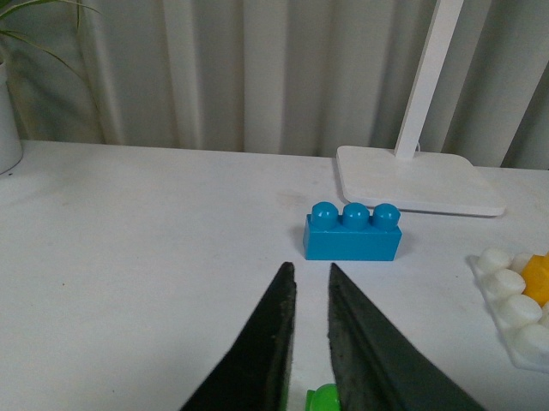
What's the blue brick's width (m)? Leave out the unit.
0.063
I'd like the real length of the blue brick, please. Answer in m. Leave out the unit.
0.100
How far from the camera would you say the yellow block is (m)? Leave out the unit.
0.315
